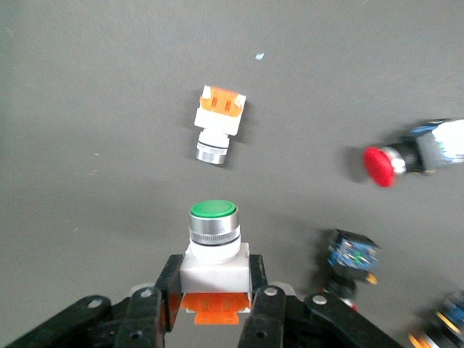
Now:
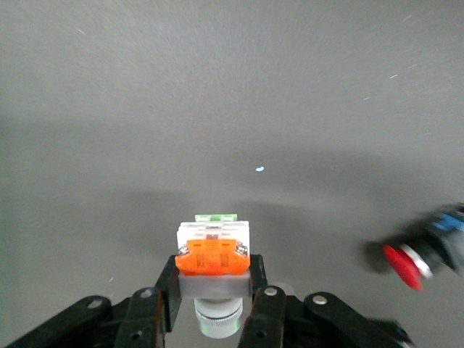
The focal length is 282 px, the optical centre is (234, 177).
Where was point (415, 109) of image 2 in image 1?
[409, 20]
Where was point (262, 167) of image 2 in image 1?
[263, 54]
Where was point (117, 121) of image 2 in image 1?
out of view
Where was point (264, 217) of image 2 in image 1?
[256, 107]
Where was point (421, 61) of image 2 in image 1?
out of view
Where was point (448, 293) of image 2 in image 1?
[415, 214]
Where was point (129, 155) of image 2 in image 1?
[138, 22]
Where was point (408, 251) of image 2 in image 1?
[387, 151]
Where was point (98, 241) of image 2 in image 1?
[90, 110]
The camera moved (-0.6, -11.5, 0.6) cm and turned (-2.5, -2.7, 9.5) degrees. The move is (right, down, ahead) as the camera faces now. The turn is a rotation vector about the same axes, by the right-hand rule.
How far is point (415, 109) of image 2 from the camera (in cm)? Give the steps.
Match in image 1: (409, 20)
Lens distortion: small
With the camera's turn undone = (409, 20) rotated by (2.5, 2.7, -9.5) degrees = (402, -31)
Shift in y = -31 − 109 = -140 px
Pixels from centre = -31 − 177 = -208 px
Depth = (focal length × move down − pixels from centre × move ahead) / shift = (282 × (-11.5) − (-208) × 0.6) / (-140) = (-3243 − (-124.8)) / (-140) = -3118.2 / (-140) = 22.3 cm
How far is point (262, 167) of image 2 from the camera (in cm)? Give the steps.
Match in image 1: (263, 54)
Lens distortion: small
With the camera's turn undone = (263, 54) rotated by (2.5, 2.7, -9.5) degrees = (255, 34)
Shift in y = 34 − 167 = -133 px
Pixels from centre = 34 − 177 = -143 px
Depth = (focal length × move down − pixels from centre × move ahead) / shift = (282 × (-11.5) − (-143) × 0.6) / (-133) = (-3243 − (-85.8)) / (-133) = -3157.2 / (-133) = 23.7 cm
